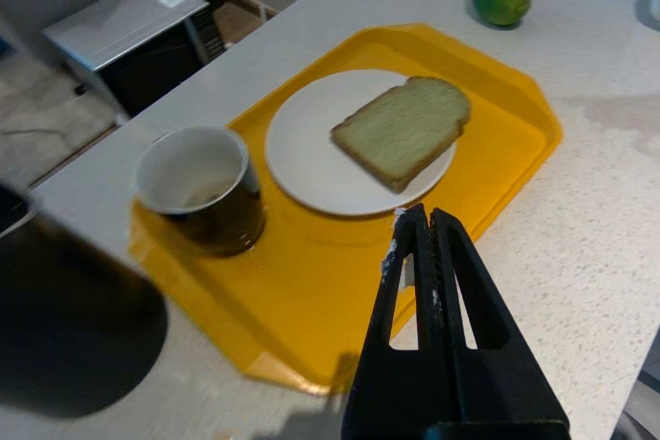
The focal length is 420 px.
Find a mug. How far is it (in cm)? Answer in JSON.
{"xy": [197, 182], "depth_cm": 39.8}
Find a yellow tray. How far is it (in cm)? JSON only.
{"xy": [277, 300], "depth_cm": 38.9}
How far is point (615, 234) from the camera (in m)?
0.416
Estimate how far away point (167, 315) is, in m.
0.385
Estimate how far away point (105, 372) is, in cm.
32.4
